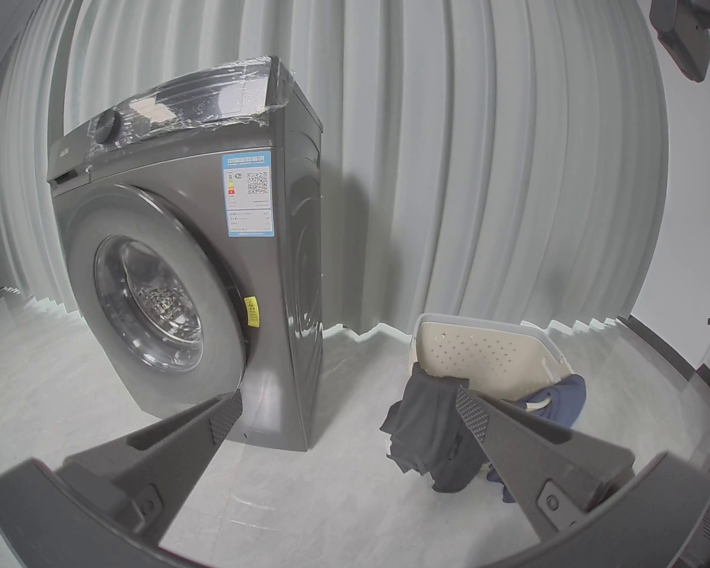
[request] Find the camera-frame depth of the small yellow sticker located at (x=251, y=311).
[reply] Approximately 13.6 in.
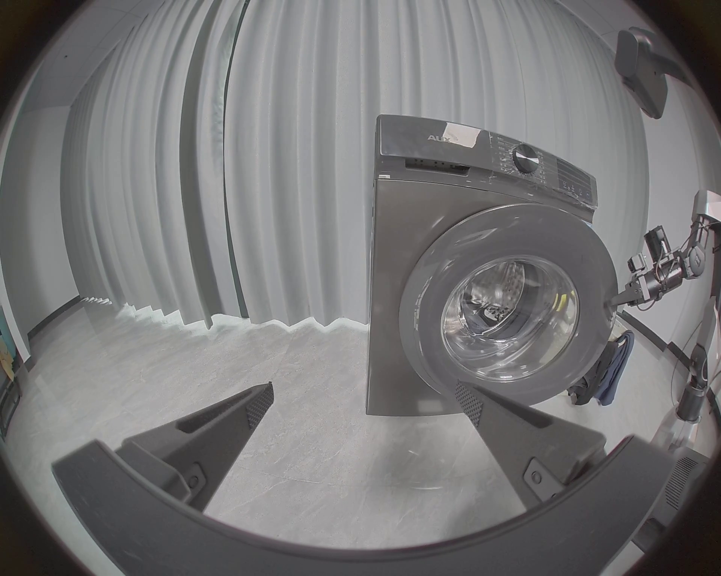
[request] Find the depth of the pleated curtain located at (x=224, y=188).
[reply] Approximately 30.8 in.
